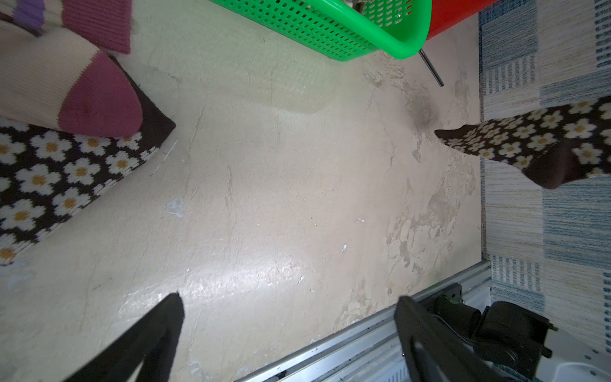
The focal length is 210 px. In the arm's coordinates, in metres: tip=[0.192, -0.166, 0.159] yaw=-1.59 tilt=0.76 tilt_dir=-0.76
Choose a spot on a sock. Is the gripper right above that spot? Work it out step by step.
Sock: at (66, 90)
Going straight down, the gripper lands at: (220, 247)
Gap right in the picture ≈ -0.107 m
Gap up in the picture ≈ 0.114 m
Picture right, in the arm's axes = (cos(yaw), sin(yaw)) = (cos(-1.59), sin(-1.59)) = (-0.019, -1.000)
Picture up, in the arm's axes = (-sin(yaw), cos(yaw)) = (1.000, -0.019)
Move = gap right * picture right + gap up * picture up = -0.107 * (-0.019, -1.000) + 0.114 * (1.000, -0.019) = (0.116, 0.105) m
Target = tip + move = (0.192, -0.166) + (0.116, 0.105) = (0.308, -0.061) m
Length of the move = sqrt(0.116^2 + 0.105^2) = 0.156 m
Lined up (within 0.02 m)? 0.156 >= 0.02, so no
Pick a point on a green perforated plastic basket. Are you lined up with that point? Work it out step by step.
Green perforated plastic basket: at (323, 24)
Going straight down, the gripper lands at: (220, 247)
Gap right in the picture ≈ 0.084 m
Gap up in the picture ≈ 0.212 m
Picture right, in the arm's axes = (cos(yaw), sin(yaw)) = (cos(-1.59), sin(-1.59)) = (-0.019, -1.000)
Picture up, in the arm's axes = (-sin(yaw), cos(yaw)) = (1.000, -0.019)
Move = gap right * picture right + gap up * picture up = 0.084 * (-0.019, -1.000) + 0.212 * (1.000, -0.019) = (0.210, -0.088) m
Target = tip + move = (0.192, -0.166) + (0.210, -0.088) = (0.402, -0.254) m
Length of the move = sqrt(0.210^2 + (-0.088)^2) = 0.228 m
Lined up (within 0.02 m)? 0.228 >= 0.02, so no
